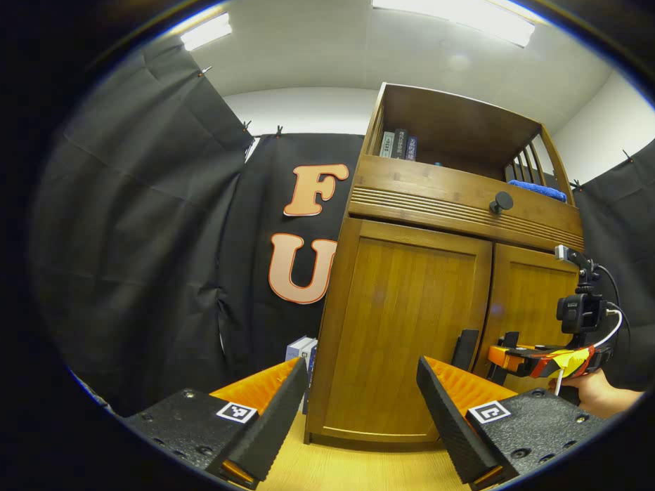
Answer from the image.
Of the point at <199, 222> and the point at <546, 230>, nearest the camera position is the point at <546, 230>.
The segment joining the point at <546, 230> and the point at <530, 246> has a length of 0.07 m.
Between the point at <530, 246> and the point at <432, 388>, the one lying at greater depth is the point at <530, 246>.
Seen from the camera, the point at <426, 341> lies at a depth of 0.32 m.
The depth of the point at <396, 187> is 0.39 m.
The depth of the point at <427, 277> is 0.35 m.
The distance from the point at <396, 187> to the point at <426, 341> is 0.32 m.
